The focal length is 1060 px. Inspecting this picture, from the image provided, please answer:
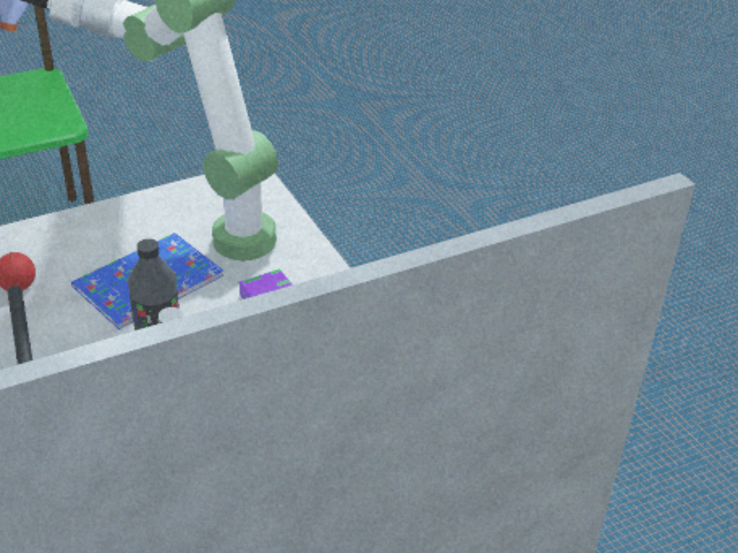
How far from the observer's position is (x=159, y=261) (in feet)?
4.66

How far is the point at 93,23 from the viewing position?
69.29 inches

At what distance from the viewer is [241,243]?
1.68 m

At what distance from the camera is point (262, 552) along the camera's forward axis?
3.185 ft

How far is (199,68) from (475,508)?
796mm

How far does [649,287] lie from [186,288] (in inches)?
32.43

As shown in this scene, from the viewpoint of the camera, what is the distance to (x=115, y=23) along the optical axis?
1.75m

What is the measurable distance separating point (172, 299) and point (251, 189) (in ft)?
0.91

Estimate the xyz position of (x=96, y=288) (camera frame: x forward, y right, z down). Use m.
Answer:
(1.619, -0.426, 0.019)

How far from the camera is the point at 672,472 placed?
8.224 ft

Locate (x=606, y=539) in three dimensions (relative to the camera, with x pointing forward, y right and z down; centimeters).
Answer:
(234.8, 51.1, 57.2)

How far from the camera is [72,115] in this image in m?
2.81

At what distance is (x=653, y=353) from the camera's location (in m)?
2.83

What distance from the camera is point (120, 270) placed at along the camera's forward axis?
165.6 centimetres

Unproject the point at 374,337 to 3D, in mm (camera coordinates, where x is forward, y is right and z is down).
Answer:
(870, 4, 50)

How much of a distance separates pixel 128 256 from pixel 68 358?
96.0 cm
